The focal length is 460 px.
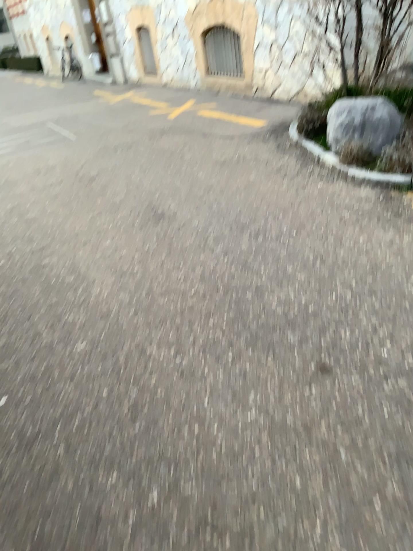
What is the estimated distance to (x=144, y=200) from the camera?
12.7 feet

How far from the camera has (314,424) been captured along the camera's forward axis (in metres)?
1.59

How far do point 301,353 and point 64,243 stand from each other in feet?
6.91

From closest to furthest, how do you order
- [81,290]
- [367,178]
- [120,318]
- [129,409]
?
[129,409] < [120,318] < [81,290] < [367,178]

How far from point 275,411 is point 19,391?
113 centimetres

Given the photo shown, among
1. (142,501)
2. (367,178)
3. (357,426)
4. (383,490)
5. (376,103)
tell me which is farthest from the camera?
(376,103)

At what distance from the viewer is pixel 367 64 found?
4.17 m

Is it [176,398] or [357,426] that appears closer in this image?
[357,426]

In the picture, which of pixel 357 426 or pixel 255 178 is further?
pixel 255 178

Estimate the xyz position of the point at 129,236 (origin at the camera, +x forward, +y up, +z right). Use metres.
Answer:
(3.25, 0.23, -0.54)

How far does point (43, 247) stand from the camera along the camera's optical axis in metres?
3.37

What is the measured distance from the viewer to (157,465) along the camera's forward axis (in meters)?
1.56

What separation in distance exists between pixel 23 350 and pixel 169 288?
0.81m

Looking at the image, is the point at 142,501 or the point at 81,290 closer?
the point at 142,501

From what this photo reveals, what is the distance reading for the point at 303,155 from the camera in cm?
413

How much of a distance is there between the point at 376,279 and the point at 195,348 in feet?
3.12

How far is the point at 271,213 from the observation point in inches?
124

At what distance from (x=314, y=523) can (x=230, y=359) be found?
2.50 feet

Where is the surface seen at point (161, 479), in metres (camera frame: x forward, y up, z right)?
(1.50, -0.69, -0.14)

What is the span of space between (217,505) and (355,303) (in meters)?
1.13

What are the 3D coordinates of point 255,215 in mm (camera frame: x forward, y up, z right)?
(3174, 375, 349)

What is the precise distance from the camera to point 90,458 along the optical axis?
5.38ft

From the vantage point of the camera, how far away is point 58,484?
1.57m
